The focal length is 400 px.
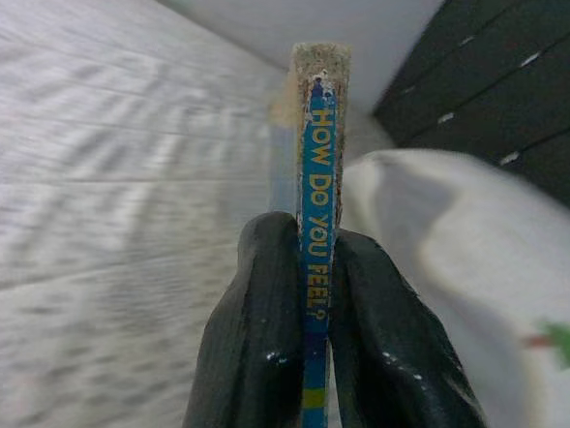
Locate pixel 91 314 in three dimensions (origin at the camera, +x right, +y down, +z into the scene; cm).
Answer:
(-12.2, 6.3, 24.9)

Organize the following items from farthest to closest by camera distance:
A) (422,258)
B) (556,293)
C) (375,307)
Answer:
(422,258) → (556,293) → (375,307)

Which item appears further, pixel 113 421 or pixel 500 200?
pixel 500 200

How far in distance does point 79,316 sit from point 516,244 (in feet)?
1.219

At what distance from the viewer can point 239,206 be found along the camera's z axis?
0.466m

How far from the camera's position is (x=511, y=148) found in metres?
0.767

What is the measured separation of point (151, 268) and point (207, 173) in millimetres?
206

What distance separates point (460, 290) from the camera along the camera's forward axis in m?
0.350

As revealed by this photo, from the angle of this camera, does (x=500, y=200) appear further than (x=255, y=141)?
No

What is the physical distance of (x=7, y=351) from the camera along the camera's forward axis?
207 mm

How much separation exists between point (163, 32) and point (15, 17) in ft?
1.425

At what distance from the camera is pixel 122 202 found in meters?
0.355

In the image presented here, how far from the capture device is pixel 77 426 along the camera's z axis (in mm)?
197

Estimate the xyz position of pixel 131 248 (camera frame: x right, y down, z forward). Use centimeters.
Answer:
(-12.2, 2.7, 31.4)

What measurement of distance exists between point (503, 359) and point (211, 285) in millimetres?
231

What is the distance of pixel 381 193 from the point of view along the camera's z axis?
0.542 m

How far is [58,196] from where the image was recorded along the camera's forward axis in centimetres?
31.9

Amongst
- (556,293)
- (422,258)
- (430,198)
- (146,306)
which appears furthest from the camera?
(430,198)

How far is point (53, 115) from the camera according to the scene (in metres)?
0.415

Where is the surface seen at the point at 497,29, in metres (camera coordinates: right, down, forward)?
(0.507, -0.439, 0.936)

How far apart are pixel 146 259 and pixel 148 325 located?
65 mm

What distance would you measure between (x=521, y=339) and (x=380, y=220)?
0.786 ft
